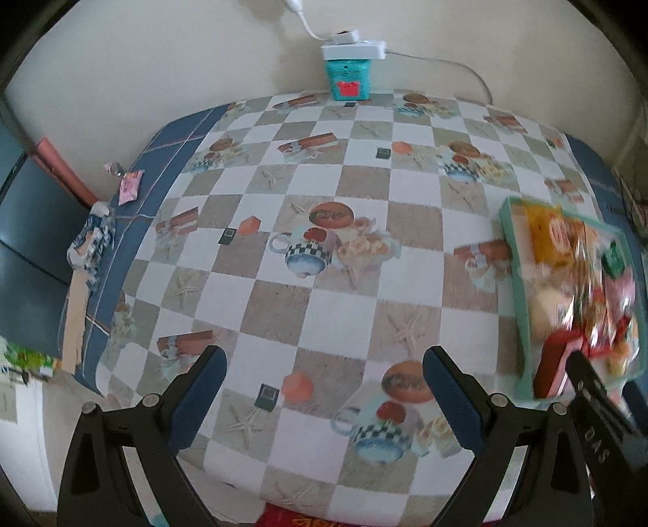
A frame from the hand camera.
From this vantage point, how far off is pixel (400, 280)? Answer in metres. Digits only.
0.243
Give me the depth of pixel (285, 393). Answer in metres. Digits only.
0.216
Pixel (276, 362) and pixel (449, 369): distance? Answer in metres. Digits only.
0.179
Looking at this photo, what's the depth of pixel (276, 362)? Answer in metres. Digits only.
0.230
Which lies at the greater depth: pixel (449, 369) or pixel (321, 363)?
pixel (321, 363)
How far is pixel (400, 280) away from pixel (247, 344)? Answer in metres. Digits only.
0.169
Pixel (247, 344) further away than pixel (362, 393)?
Yes.
